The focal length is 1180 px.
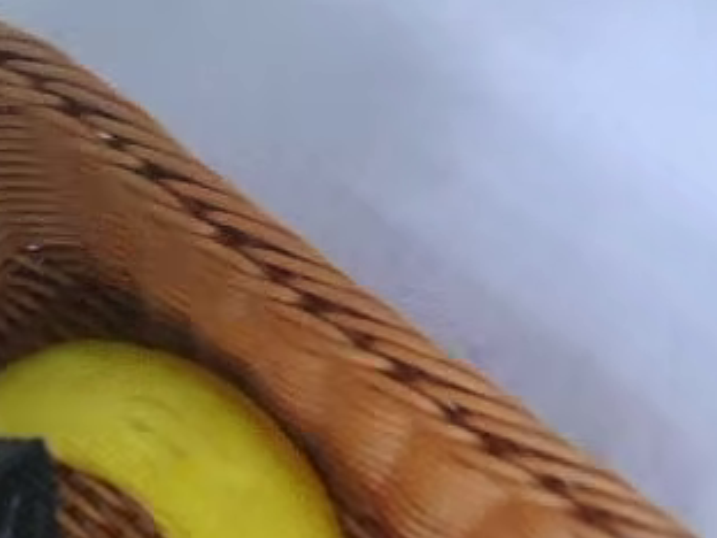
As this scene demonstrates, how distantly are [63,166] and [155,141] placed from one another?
1.35 inches

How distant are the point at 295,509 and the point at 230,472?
0.66 inches

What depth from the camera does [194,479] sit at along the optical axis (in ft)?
0.888

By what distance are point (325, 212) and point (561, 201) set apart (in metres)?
0.069

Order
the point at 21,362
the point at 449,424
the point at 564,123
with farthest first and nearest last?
1. the point at 564,123
2. the point at 21,362
3. the point at 449,424

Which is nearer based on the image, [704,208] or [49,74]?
[49,74]

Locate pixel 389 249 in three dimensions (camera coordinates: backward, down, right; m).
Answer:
(-0.333, -0.006, 0.009)

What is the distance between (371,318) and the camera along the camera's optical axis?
245mm

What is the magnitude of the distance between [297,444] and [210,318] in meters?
0.041

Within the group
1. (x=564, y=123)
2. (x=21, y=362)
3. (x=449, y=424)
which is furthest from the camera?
(x=564, y=123)

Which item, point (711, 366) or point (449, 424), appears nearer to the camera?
point (449, 424)

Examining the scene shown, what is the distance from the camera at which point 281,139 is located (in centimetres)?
34.2

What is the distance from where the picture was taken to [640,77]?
35.1 cm

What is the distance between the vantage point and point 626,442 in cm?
31.7

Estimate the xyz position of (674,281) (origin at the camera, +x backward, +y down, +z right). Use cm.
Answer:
(-33.1, 0.4, 9.0)

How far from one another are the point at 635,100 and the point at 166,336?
154mm

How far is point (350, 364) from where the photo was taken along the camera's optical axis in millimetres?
246

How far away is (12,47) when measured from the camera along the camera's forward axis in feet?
0.849

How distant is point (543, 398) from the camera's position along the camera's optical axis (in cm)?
32.1

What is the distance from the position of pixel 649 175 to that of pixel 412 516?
0.128 metres

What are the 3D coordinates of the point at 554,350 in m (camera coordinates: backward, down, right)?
(-0.325, 0.023, 0.055)

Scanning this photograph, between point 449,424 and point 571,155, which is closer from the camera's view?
point 449,424

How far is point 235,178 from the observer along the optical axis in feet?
1.115
